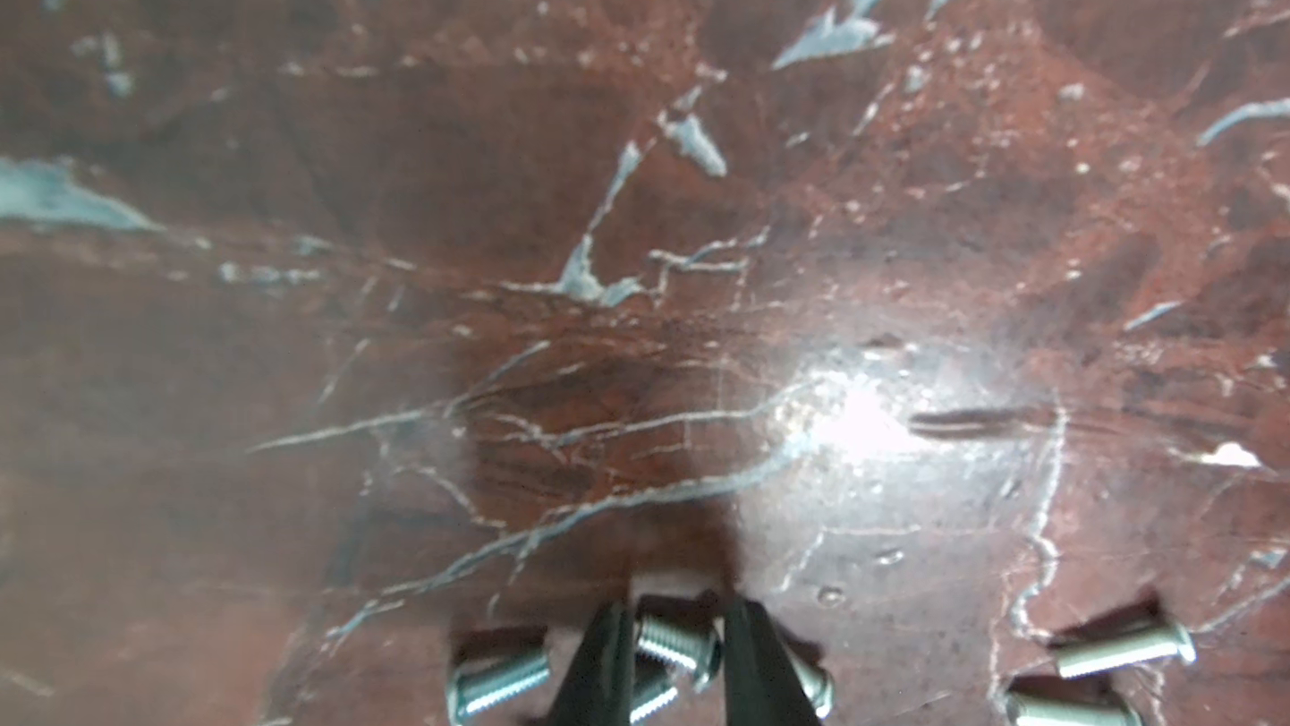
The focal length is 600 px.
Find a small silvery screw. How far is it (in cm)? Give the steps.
Position in the image: (1162, 641)
Edge pixels: (1053, 657), (1193, 640)
Size in pixels = √((1193 - 1053)² + (657 - 640)²) = 141 px
Physical size ≈ 2.4 cm
Depth = focal length × physical size / size in pixels = 600 × 2.4 / 141 = 10.2 cm
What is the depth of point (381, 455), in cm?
8.6
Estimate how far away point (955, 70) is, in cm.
7.5
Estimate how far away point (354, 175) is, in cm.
7.3
